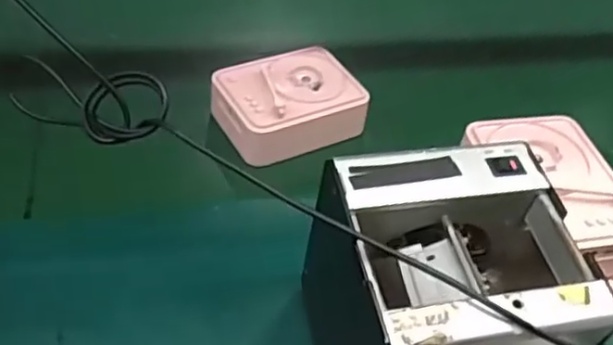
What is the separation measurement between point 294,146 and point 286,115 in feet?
0.093

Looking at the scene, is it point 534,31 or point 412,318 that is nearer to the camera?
point 412,318

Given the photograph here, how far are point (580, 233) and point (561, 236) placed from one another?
88mm

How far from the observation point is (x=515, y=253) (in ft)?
1.395

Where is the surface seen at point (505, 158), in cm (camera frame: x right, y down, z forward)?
(11.7, -0.8, 38.4)

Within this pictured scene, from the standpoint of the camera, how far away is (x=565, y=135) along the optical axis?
1.619ft

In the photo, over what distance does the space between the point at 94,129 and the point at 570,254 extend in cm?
27.7

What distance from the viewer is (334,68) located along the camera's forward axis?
0.625 meters

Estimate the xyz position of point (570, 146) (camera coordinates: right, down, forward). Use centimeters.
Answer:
(19.8, -2.0, 48.6)

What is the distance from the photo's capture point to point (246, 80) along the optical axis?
0.596m

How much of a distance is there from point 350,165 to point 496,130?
174 mm

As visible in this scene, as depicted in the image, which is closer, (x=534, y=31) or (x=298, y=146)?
(x=298, y=146)

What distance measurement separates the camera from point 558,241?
363mm

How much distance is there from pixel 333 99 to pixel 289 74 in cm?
5.1

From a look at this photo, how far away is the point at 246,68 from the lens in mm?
609

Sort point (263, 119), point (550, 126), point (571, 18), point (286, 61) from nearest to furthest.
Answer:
point (550, 126)
point (263, 119)
point (286, 61)
point (571, 18)

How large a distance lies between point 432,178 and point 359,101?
0.240 metres

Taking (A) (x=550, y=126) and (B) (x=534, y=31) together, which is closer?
(A) (x=550, y=126)

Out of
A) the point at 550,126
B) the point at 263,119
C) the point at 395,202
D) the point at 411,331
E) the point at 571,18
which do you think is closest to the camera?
the point at 411,331

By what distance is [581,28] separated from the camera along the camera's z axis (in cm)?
86.8

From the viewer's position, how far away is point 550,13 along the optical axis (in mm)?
857

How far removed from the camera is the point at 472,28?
2.938ft

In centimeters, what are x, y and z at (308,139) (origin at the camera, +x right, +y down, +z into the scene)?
(0.2, -2.9, 57.9)
